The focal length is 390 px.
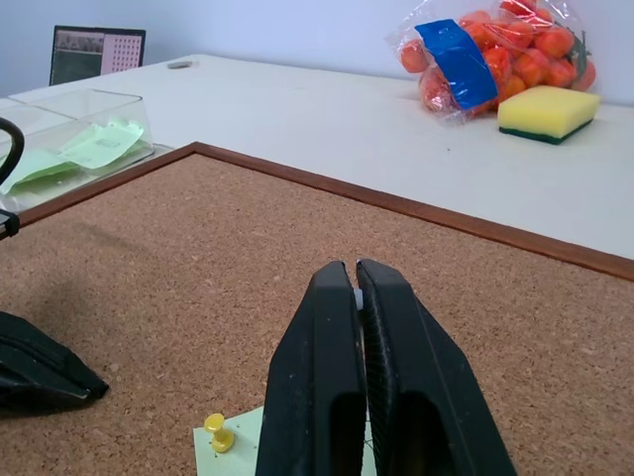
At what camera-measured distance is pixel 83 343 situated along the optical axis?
172mm

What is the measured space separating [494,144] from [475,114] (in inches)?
3.05

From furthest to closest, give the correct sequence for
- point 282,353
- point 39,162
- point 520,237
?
point 39,162 → point 520,237 → point 282,353

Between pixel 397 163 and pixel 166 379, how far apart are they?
26.0 cm

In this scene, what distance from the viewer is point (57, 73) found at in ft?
3.143

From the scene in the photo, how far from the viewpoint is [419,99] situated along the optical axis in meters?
0.498

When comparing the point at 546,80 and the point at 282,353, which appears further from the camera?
the point at 546,80

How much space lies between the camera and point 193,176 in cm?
31.4

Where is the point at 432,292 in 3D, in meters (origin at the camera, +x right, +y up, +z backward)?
(0.059, -0.026, -0.191)

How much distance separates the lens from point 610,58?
44.9cm

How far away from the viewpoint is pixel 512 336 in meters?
0.166

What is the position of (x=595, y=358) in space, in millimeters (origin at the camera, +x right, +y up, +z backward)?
(115, -49, -156)

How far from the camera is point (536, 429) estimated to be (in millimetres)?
132

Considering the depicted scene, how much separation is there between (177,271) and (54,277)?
0.225ft

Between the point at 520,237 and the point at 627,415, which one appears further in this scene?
the point at 520,237

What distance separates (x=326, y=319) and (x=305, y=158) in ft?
0.982

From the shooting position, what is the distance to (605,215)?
260 millimetres

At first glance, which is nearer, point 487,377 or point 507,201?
point 487,377

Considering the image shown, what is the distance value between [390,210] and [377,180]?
6.3 cm

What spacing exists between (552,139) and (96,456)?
0.417m

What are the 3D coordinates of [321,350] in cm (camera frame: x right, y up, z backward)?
(0.1, -1.8, -6.4)

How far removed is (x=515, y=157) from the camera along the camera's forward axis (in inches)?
13.52

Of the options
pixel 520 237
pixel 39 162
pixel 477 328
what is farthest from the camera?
pixel 39 162
